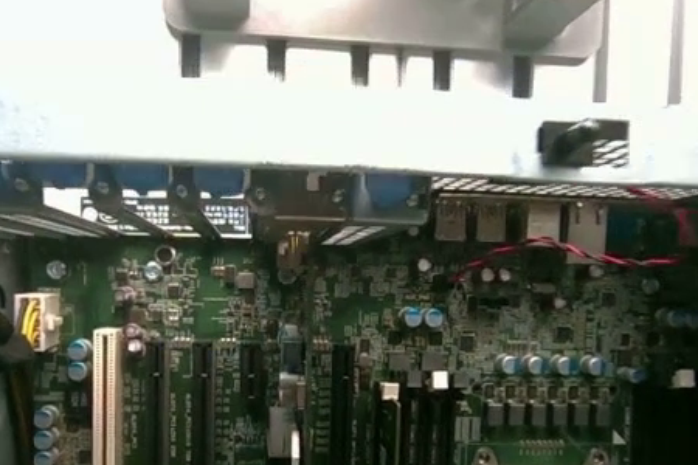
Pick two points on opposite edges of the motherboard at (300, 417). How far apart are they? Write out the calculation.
True span: about 27.0 cm
Endpoints: (34, 421), (628, 413)
Apparent span = sqrt((628 - 34)^2 + (421 - 413)^2) = 594 px
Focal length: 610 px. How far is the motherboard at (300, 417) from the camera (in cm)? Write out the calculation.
Depth = focal length * true span / apparent span = 610 * 27.0 / 594 = 27.7 cm
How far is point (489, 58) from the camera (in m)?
0.292
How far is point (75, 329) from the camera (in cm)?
26.5
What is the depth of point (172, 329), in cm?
26.9
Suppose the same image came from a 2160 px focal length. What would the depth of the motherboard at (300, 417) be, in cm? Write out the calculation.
Depth = focal length * true span / apparent span = 2160 * 27.0 / 594 = 98.2 cm
